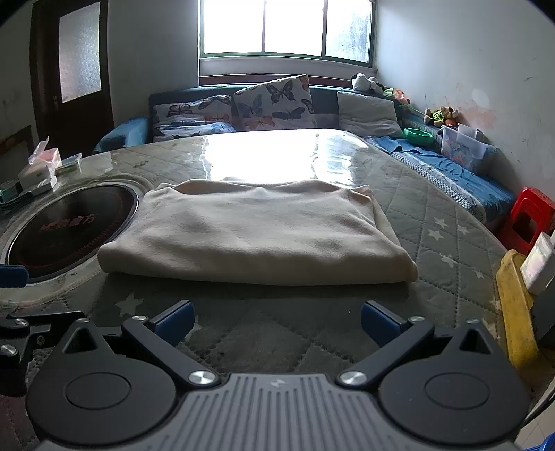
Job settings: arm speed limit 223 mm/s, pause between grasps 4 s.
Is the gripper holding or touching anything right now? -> No, the gripper's black fingers are open and don't appear to be holding anything.
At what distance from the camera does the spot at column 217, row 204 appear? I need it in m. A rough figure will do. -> Close to 0.26 metres.
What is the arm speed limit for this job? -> The arm speed limit is 223 mm/s.
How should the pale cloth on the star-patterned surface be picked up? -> Pinch an edge gently and lift slowly.
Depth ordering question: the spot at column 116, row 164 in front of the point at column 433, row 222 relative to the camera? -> nope
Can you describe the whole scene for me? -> A pale folded cloth lies on a dark grey surface with a star pattern, with black gripper parts in the foreground. Behind it is a blue sofa with patterned cushions below a bright window. Soft toys and a plastic tub sit on the right, and a dark door stands on the left.
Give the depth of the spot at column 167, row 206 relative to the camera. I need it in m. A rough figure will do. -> About 0.25 metres.
